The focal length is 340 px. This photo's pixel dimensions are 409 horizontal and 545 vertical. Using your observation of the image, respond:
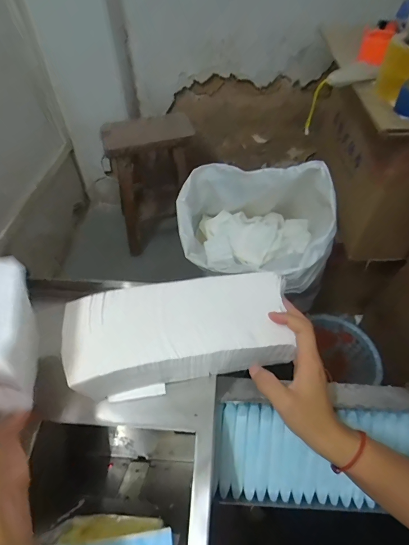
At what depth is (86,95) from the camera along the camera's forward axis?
1.414 metres

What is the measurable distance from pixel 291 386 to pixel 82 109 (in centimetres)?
151.9

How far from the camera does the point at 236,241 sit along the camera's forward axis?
35.10 inches

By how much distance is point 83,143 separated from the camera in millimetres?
1471

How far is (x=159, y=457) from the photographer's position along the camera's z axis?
50.7 centimetres

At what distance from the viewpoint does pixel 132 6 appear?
1.183m

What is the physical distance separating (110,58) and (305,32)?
2.350ft

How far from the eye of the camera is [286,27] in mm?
1127

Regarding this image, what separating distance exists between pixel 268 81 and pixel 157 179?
690mm

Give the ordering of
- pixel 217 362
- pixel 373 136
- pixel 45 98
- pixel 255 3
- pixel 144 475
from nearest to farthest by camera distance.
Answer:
1. pixel 217 362
2. pixel 144 475
3. pixel 373 136
4. pixel 255 3
5. pixel 45 98

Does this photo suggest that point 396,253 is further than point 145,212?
No

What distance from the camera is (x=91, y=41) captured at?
1.261m

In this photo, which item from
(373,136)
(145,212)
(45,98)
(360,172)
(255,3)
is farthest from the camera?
(145,212)

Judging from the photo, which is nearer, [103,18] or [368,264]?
[368,264]

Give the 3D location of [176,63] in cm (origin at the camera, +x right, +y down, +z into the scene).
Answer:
(-11.0, -81.5, 130.6)

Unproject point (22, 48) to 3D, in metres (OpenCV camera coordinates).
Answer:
(-0.631, -0.778, 1.165)

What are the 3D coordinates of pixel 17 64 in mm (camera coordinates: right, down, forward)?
(-667, -744, 1199)

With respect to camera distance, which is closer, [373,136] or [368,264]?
[373,136]

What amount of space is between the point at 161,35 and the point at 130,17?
121 mm

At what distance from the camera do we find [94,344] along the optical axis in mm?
357

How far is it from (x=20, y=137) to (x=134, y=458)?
4.494ft

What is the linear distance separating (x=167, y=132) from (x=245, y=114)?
0.352 m

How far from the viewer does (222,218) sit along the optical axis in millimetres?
974
